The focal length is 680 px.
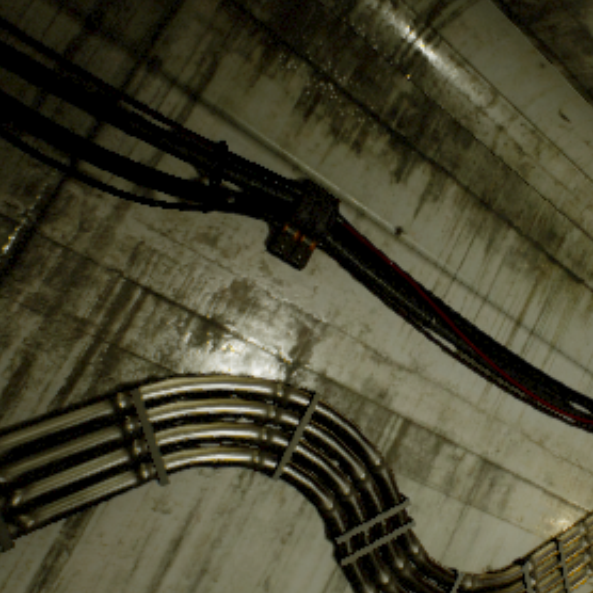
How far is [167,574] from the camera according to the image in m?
3.32

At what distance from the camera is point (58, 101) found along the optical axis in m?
2.98

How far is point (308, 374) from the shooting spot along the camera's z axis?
3489 millimetres

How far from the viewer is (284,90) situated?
331cm

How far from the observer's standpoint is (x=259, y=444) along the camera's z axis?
3356 mm

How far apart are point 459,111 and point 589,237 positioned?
49.9 inches

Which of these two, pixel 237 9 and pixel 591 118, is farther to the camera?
pixel 591 118

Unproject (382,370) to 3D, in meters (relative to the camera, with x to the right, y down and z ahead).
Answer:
(0.48, 0.39, 3.65)

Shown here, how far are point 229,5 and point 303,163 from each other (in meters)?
0.76

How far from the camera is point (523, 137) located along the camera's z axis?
12.5ft

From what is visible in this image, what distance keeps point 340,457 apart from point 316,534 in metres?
0.43

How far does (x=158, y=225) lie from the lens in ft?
10.4

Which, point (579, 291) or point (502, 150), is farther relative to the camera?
point (579, 291)

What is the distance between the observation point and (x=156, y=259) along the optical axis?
10.4 ft

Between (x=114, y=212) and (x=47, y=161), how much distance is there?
31cm

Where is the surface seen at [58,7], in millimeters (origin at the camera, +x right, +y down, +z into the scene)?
(-890, -1134, 2947)

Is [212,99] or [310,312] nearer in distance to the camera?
[212,99]

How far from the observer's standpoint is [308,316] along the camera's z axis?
3460 millimetres

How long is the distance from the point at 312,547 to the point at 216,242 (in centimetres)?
163

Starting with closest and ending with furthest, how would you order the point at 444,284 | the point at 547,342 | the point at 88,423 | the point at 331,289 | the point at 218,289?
the point at 88,423 < the point at 218,289 < the point at 331,289 < the point at 444,284 < the point at 547,342

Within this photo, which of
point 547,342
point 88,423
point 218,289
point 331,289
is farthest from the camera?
point 547,342

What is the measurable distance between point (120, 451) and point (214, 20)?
1.91 metres

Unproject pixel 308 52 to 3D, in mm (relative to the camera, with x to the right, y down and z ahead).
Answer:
(78, -1171, 3335)
